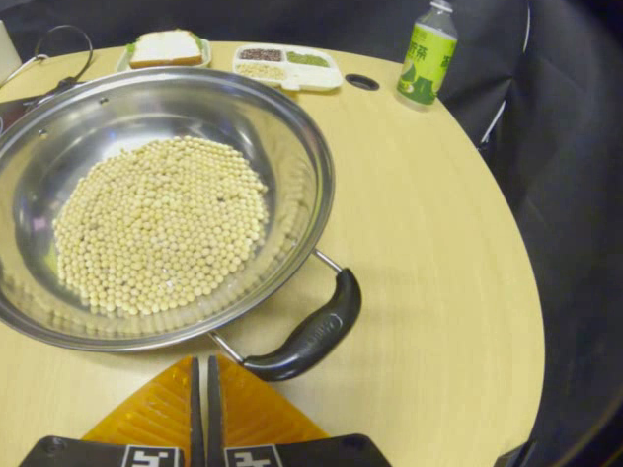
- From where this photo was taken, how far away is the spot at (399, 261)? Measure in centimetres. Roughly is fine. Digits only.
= 27
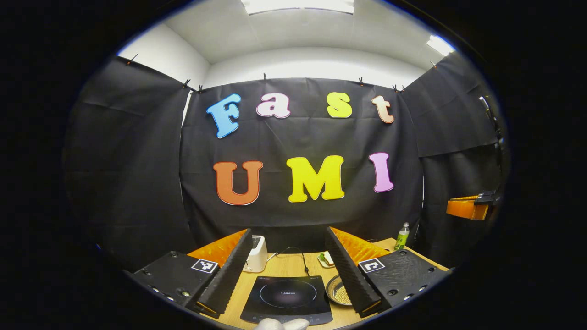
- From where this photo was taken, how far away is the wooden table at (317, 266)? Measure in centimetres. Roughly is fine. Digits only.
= 55
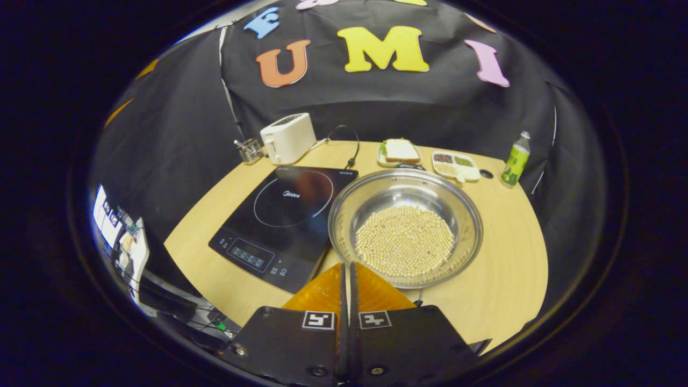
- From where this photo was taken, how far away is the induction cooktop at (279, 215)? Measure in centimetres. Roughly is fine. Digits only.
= 34
